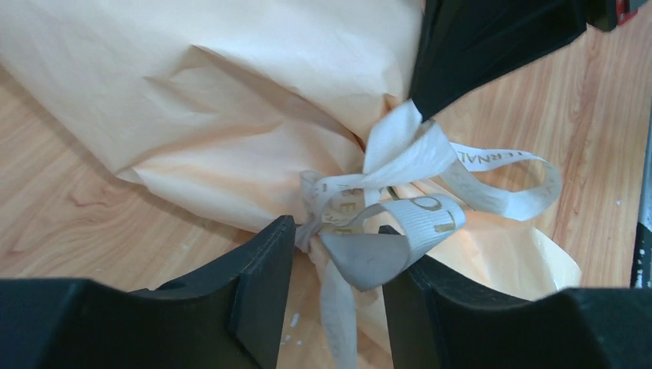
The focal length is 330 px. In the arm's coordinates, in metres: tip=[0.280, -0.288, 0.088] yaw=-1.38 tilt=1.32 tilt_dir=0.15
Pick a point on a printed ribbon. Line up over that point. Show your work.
Printed ribbon: pixel (410, 155)
Going straight down, the gripper lands at: (315, 266)
Gap right in the image ~ 0.038 m
Gap up in the image ~ 0.038 m
Image right, in the arm's axes = (cos(yaw), sin(yaw)) = (cos(-1.38), sin(-1.38)) = (0.190, -0.982)
Image up, in the arm's axes = (-sin(yaw), cos(yaw)) = (0.982, 0.190)
Move = gap right * image right + gap up * image up = 0.038 * (0.190, -0.982) + 0.038 * (0.982, 0.190) = (0.045, -0.030) m
Target = tip + move = (0.280, -0.288) + (0.045, -0.030) = (0.325, -0.318) m
Distance to move = sqrt(0.045**2 + (-0.030)**2) = 0.054 m
Lined up before moving (within 0.02 m)? 0.054 >= 0.02, so no
